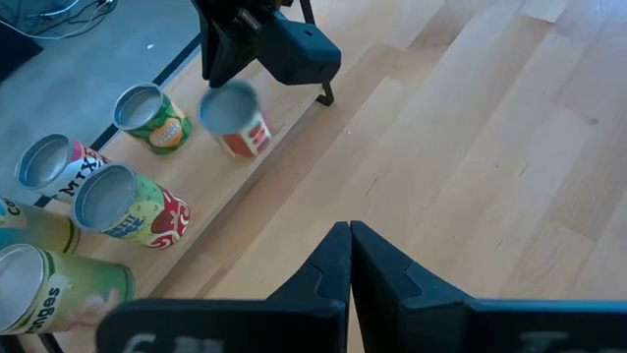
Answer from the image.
whether the spot at pixel <497, 231> is farther from the viewer than the spot at pixel <199, 281>
A. Yes
B. No
B

Checking: how far is the spot at pixel <393, 44> from my camera right now?
A. 29.5 centimeters
B. 12.8 centimeters
C. 19.5 centimeters
D. 44.8 centimeters
D

Find the depth of the spot at pixel <321, 311>.
A. 5.4 centimeters
B. 3.5 centimeters
B

In terms of distance from the camera, does the spot at pixel <212, 152> exceed the spot at pixel <59, 33>?
A. Yes
B. No
B

